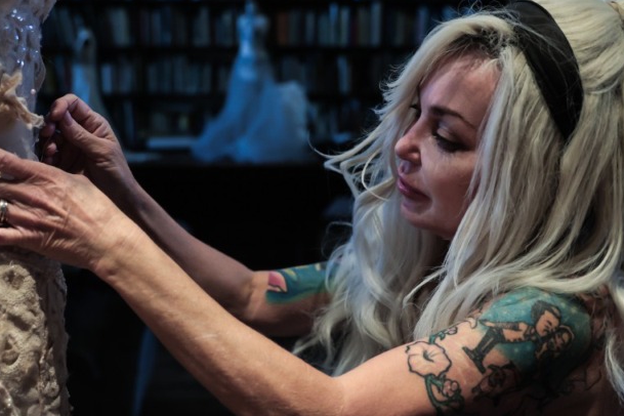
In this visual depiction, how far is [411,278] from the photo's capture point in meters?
1.46

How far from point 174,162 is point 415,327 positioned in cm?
228

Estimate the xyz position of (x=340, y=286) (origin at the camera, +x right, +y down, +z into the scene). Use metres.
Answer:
(0.05, 0.13, 1.57)

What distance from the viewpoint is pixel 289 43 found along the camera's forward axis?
216 inches

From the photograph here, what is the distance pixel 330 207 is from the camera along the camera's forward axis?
324cm

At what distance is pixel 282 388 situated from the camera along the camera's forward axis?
3.48ft

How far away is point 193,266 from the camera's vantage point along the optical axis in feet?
4.88

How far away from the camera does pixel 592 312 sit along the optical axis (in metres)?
1.20

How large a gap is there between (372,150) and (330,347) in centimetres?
33

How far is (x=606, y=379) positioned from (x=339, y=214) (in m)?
1.69

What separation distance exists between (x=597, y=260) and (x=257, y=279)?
58 cm

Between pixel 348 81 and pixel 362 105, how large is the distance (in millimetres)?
164

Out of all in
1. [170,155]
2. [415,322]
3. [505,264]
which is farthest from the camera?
[170,155]

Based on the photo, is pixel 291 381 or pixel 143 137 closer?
pixel 291 381

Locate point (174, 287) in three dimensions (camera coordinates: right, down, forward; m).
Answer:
(-0.15, 0.09, 1.04)

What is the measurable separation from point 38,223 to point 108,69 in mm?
4396

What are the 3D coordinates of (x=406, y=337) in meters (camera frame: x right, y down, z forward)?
(0.15, 0.20, 1.47)

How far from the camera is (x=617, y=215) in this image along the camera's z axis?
1201mm

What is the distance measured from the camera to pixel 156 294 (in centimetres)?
103

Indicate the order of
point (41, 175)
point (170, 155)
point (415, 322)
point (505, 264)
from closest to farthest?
point (41, 175)
point (505, 264)
point (415, 322)
point (170, 155)

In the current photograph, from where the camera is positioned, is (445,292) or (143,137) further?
(143,137)

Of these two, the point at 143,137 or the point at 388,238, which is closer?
the point at 388,238

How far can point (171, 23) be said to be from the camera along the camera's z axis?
529 cm
